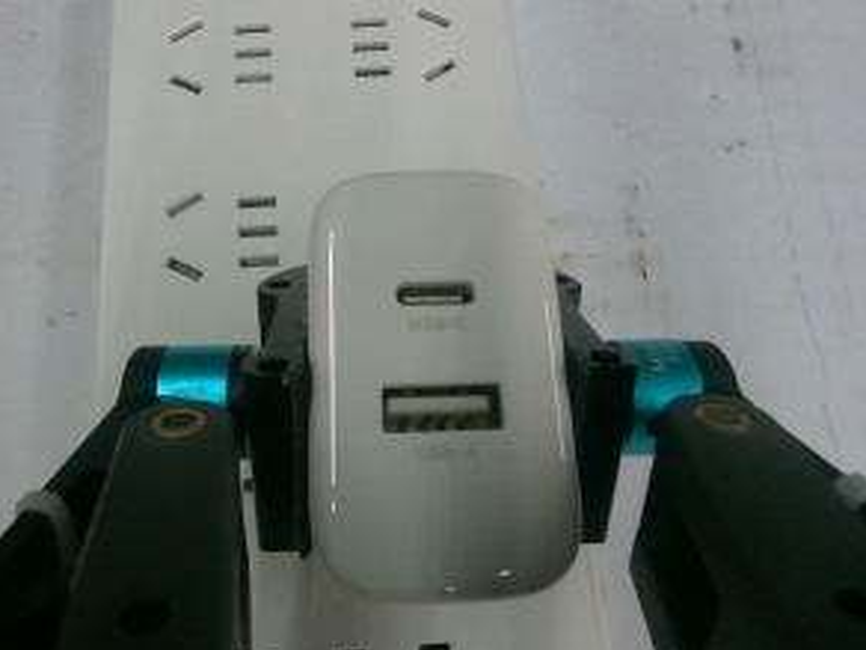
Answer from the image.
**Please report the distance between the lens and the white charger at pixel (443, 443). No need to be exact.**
~8 cm

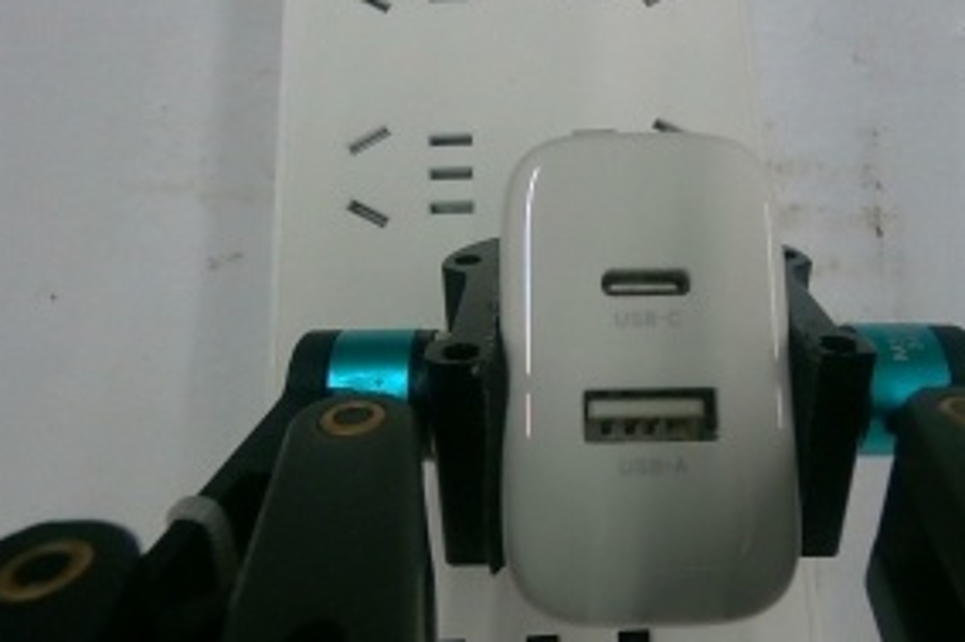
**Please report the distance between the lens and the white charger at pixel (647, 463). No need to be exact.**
~9 cm

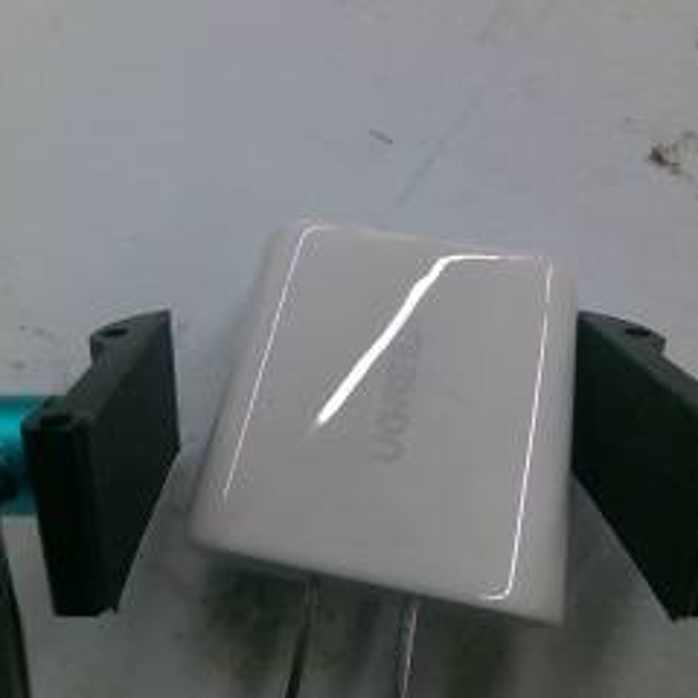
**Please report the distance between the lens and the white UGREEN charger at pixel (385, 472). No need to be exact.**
~8 cm

